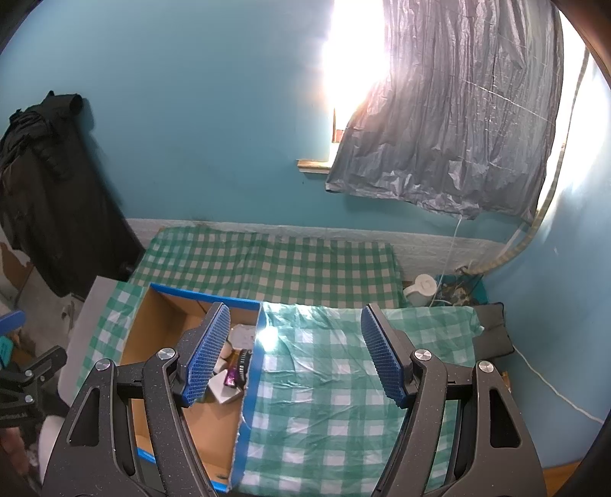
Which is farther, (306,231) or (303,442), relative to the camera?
(306,231)

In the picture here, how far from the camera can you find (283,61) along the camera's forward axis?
0.512 metres

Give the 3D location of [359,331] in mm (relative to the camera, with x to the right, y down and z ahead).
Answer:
(126, 165, 434)

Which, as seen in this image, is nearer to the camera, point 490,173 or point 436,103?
point 436,103

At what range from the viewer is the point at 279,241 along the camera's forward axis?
1.013 m

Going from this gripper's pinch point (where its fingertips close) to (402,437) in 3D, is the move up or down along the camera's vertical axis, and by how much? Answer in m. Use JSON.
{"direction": "down", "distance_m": 0.017}

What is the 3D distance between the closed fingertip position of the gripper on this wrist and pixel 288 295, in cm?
75.3

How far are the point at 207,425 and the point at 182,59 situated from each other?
3.091 ft

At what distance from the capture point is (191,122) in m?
0.679

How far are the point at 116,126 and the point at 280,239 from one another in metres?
0.897

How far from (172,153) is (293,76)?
1.778 ft

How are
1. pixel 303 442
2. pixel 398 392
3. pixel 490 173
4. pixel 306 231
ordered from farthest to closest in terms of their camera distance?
pixel 306 231 → pixel 490 173 → pixel 303 442 → pixel 398 392

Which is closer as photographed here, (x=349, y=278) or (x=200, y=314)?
(x=200, y=314)

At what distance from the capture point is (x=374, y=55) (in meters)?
0.456

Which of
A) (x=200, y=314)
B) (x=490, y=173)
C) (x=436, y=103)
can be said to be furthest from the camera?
(x=490, y=173)

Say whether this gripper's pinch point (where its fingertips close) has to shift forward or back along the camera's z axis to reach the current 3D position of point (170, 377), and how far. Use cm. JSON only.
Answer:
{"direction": "back", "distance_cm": 6.3}

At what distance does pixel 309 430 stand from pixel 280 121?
79.5 centimetres

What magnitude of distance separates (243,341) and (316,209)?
0.642 meters

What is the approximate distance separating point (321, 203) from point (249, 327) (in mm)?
610

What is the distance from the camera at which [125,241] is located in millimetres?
1123

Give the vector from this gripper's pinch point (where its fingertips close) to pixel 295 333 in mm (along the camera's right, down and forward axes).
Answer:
(-2, 129, 306)

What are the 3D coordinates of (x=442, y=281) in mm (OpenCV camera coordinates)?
(832, 193, 1145)

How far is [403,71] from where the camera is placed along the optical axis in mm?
447

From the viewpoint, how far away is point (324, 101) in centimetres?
60.0

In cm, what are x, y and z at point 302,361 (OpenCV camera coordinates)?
(1.2, 21.0, 39.9)

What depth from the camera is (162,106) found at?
62.4 cm

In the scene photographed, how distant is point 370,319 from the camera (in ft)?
0.336
